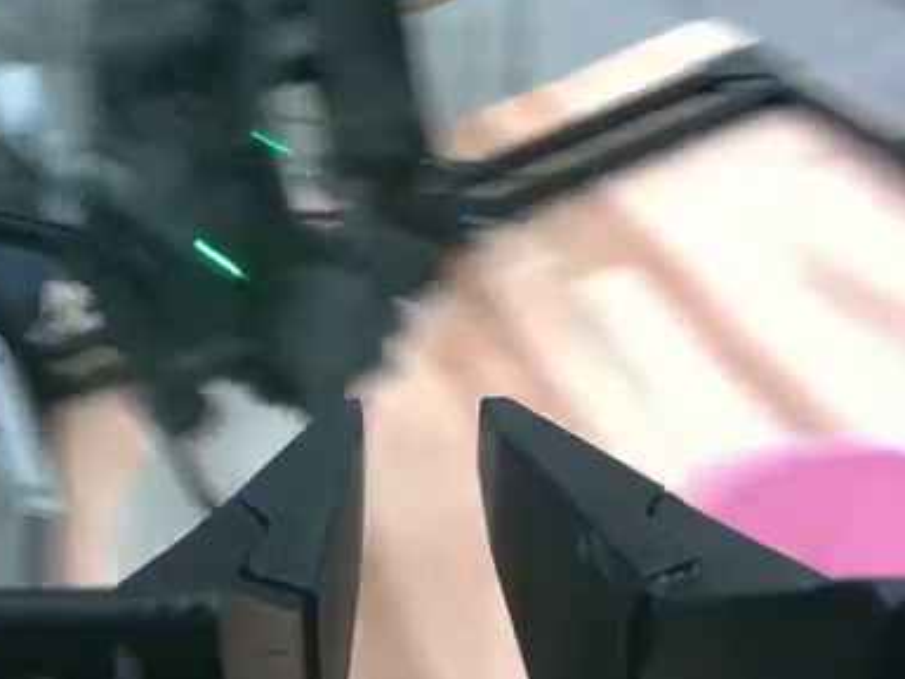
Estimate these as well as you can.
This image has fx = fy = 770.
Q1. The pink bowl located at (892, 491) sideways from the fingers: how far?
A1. Something like 18.3 cm right.

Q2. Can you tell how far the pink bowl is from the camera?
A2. It's roughly 26.9 cm from the lens.

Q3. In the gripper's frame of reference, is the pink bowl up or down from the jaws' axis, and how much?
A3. It's 10.4 cm down.

